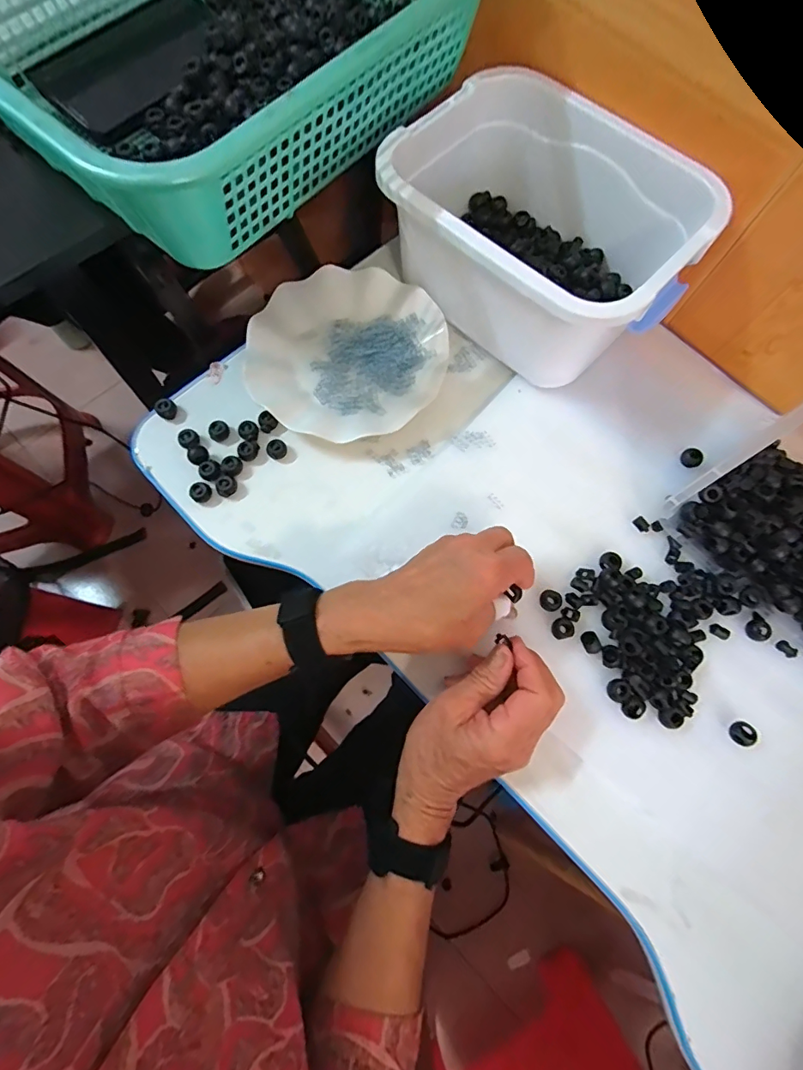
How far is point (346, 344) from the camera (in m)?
0.434
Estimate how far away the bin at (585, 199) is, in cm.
42.8
